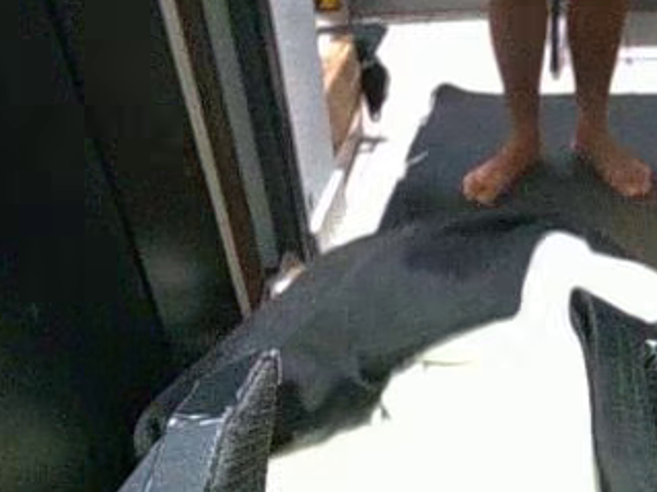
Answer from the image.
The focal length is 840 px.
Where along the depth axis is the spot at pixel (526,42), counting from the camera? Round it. 1.52 m
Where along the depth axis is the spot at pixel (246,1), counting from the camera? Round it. 1.20 m
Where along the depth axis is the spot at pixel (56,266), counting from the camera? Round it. 0.40 m
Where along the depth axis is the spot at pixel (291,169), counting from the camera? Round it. 1.34 m
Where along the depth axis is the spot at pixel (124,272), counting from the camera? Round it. 0.46 m
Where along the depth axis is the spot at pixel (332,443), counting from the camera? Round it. 0.41 m
